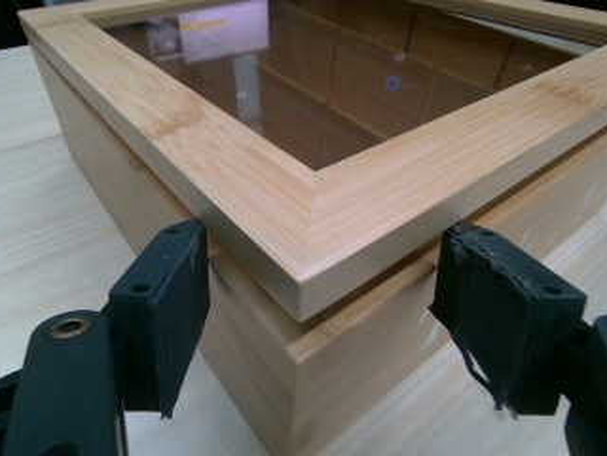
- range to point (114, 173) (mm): 168
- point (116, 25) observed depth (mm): 225
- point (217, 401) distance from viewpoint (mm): 150
